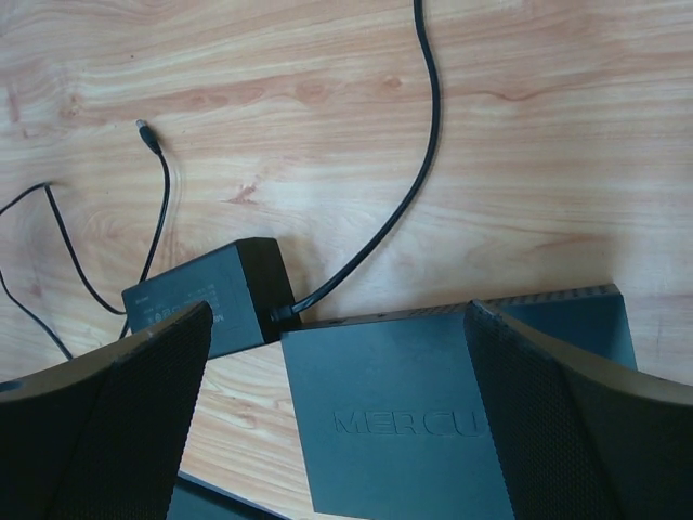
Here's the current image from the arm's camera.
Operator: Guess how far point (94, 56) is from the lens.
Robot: approx. 0.320 m
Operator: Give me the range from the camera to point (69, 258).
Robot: approx. 0.355 m
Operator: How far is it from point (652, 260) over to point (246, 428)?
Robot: approx. 0.244 m
